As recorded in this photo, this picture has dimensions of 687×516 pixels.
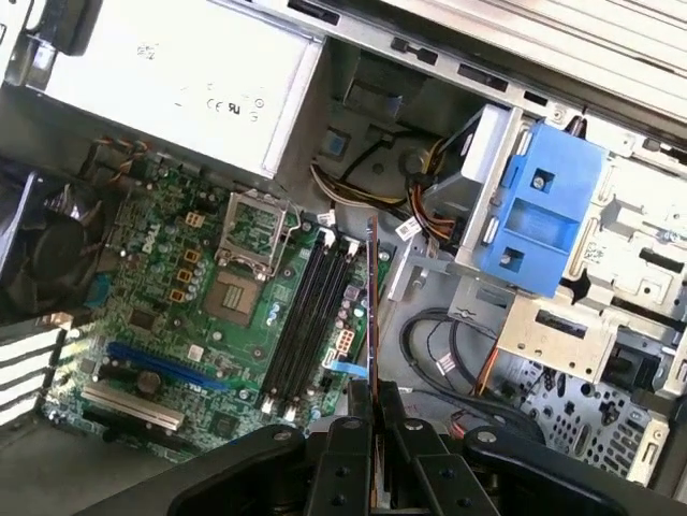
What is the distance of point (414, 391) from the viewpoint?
36.7 cm

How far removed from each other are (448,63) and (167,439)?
0.363 meters

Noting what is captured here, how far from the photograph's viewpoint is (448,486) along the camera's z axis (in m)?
0.083

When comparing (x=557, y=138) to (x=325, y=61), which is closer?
(x=557, y=138)

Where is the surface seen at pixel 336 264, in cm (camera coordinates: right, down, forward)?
(-0.7, 0.2, 36.3)

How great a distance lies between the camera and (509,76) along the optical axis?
21.3cm

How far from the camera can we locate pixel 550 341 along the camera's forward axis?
0.227 meters

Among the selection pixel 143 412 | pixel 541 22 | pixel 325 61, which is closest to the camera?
pixel 541 22

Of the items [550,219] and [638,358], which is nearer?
[550,219]

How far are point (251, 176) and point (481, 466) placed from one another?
202mm

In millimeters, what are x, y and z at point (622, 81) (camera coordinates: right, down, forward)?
(139, -91, 210)

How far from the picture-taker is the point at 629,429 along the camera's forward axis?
24.7 cm

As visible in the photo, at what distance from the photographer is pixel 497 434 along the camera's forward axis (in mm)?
108

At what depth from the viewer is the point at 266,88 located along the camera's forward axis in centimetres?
22.2

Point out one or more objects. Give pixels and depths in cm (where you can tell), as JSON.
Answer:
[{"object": "processor socket", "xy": [236, 296], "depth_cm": 36.7}, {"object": "ram", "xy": [373, 306]}]

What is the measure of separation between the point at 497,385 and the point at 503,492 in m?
0.311

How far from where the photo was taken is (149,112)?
0.221 metres

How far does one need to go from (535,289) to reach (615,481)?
14.0 centimetres
